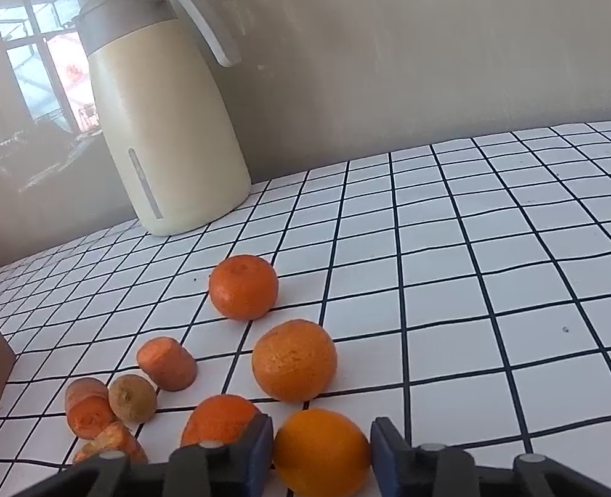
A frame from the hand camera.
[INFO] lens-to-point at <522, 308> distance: 218 mm.
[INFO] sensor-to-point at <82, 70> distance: 542 mm.
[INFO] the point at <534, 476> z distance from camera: 72 mm.
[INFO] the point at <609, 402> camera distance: 148 mm.
